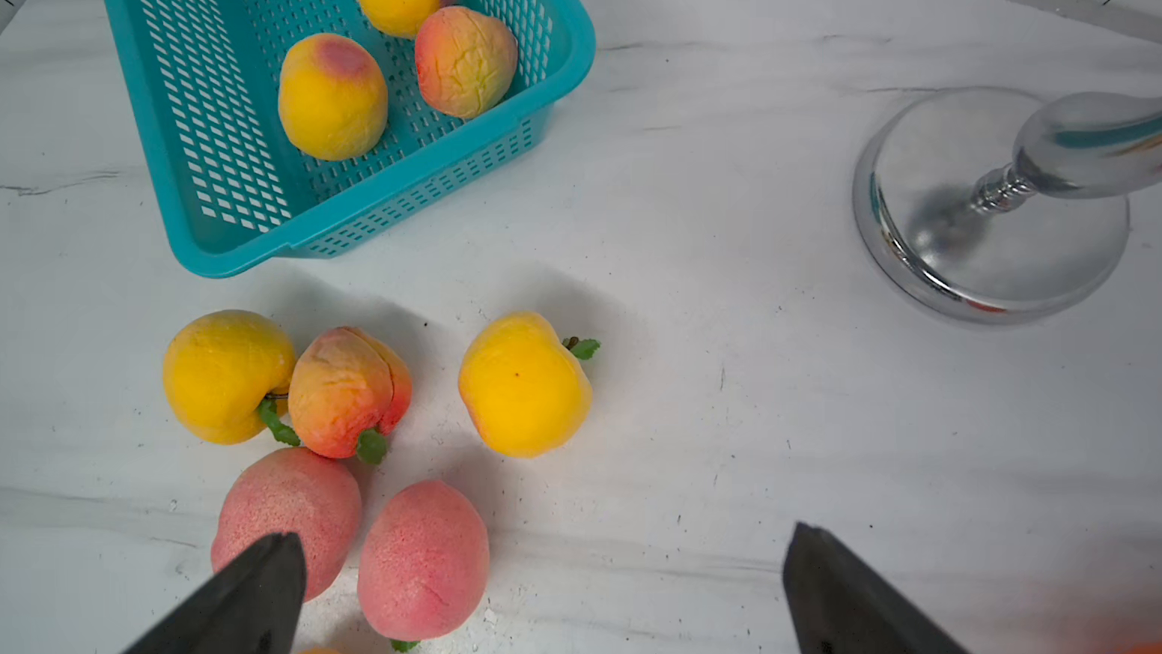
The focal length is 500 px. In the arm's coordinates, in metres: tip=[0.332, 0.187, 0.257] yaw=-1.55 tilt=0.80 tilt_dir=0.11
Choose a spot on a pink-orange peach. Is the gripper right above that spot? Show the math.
Pink-orange peach: at (466, 61)
Where the gripper would land: (574, 492)
Error right in the image ≈ -0.067 m
Error up in the image ≈ 0.249 m
Image right, in the arm's axes = (cos(yaw), sin(yaw)) = (cos(-1.55), sin(-1.55)) = (0.021, -1.000)
Image up, in the arm's axes = (-sin(yaw), cos(yaw)) = (1.000, 0.021)
Move = error right × image right + error up × image up = -0.067 × (0.021, -1.000) + 0.249 × (1.000, 0.021) = (0.248, 0.072) m
Target = tip + move = (0.332, 0.187) + (0.248, 0.072) = (0.580, 0.259) m
Distance to move = √(0.248² + 0.072²) = 0.258 m
Lined up (within 0.02 m)? 0.258 ≥ 0.02, so no
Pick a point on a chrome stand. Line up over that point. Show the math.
Chrome stand: at (990, 208)
Where the gripper would land: (574, 492)
Error right in the image ≈ 0.260 m
Error up in the image ≈ 0.159 m
Image right, in the arm's axes = (cos(yaw), sin(yaw)) = (cos(-1.55), sin(-1.55)) = (0.021, -1.000)
Image up, in the arm's axes = (-sin(yaw), cos(yaw)) = (1.000, 0.021)
Move = error right × image right + error up × image up = 0.260 × (0.021, -1.000) + 0.159 × (1.000, 0.021) = (0.164, -0.257) m
Target = tip + move = (0.332, 0.187) + (0.164, -0.257) = (0.496, -0.070) m
Distance to move = √(0.164² + (-0.257)²) = 0.305 m
Already lined up (within 0.02 m)? 0.305 ≥ 0.02, so no
